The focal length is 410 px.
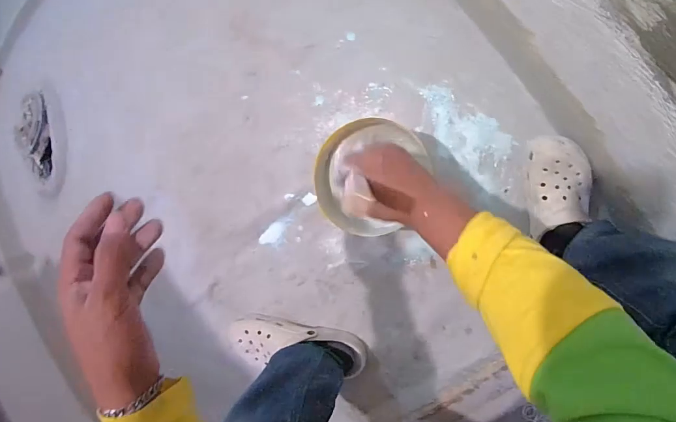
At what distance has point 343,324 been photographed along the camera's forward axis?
73.8 centimetres

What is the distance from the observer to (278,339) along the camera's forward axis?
0.718 m

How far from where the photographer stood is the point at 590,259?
1.384 ft

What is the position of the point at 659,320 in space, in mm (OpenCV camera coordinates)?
(289, 101, 273)

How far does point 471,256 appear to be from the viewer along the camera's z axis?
323mm

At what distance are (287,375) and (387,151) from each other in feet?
1.137

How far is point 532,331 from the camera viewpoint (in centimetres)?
26.2

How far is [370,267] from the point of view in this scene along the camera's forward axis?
0.729m

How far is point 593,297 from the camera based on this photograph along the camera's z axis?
0.244 m

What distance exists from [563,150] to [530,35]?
18.3 cm

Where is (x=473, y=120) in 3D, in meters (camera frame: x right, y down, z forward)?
(0.227, -0.159, 0.653)

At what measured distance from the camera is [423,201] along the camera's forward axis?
15.36 inches

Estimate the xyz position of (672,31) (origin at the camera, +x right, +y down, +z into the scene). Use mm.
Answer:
(237, -145, 203)

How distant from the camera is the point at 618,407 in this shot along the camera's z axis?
0.175m

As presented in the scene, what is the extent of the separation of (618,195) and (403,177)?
1.217 feet
